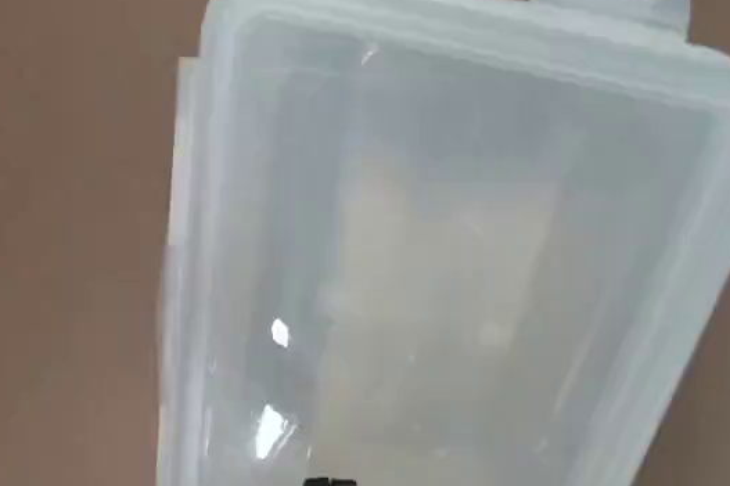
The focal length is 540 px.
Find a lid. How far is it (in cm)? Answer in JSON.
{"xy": [457, 256], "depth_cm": 27.3}
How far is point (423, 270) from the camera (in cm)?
27.6
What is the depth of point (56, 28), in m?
0.240
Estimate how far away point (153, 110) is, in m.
0.252
